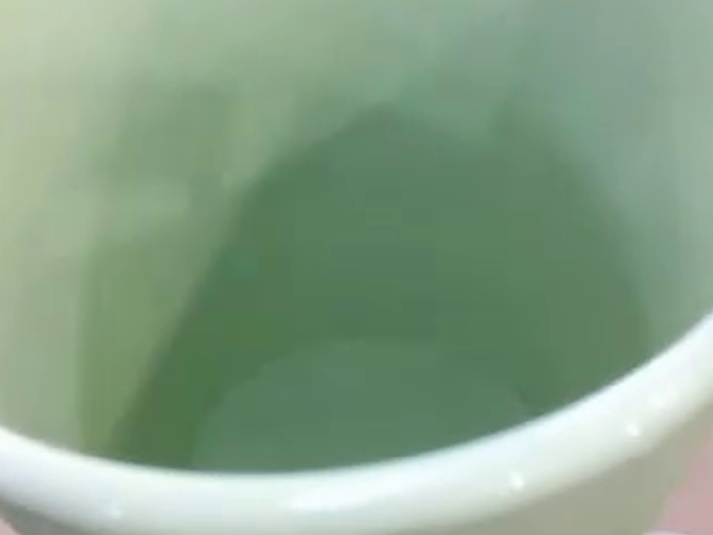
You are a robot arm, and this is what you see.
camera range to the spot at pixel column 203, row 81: 11 centimetres
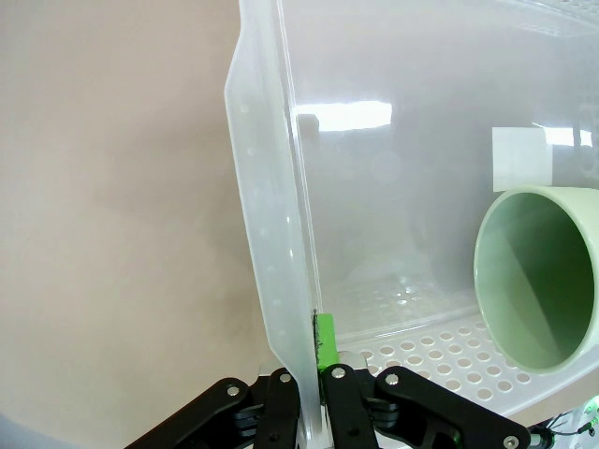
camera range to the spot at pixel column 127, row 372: 22 centimetres
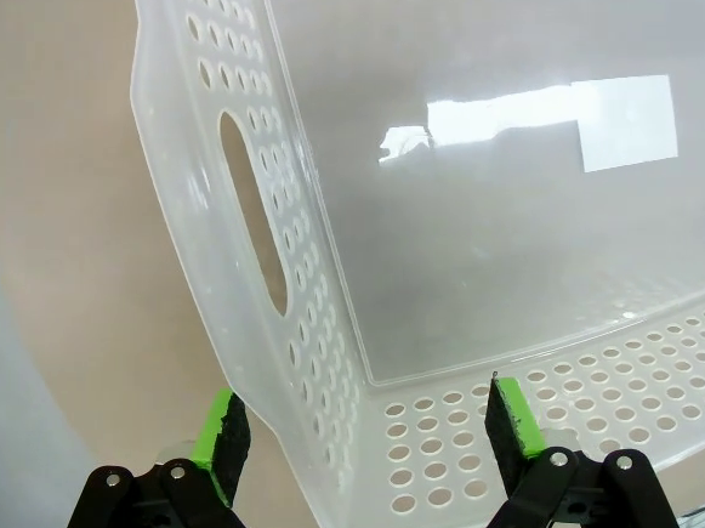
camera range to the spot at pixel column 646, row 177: 15 centimetres
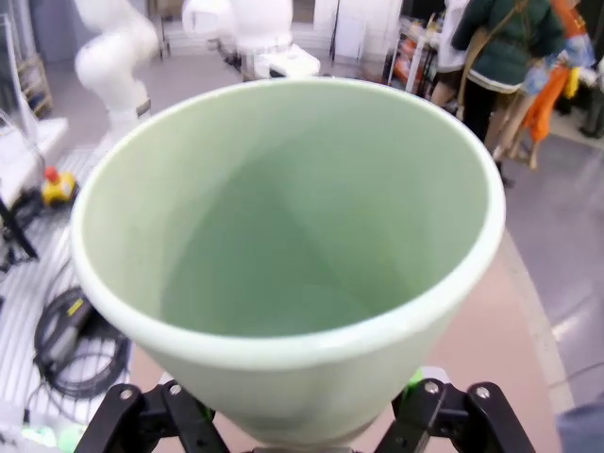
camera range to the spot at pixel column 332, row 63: 340 centimetres
